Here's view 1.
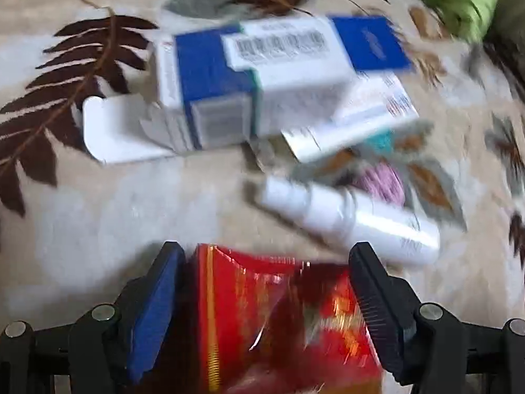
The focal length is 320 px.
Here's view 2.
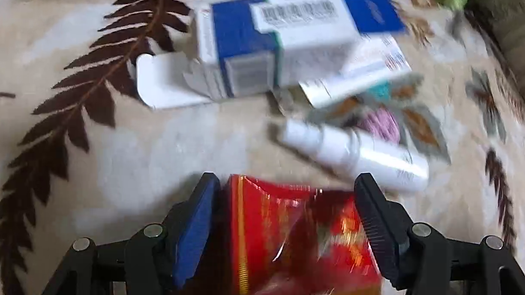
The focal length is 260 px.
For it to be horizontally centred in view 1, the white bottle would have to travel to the left.
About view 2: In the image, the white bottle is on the right.
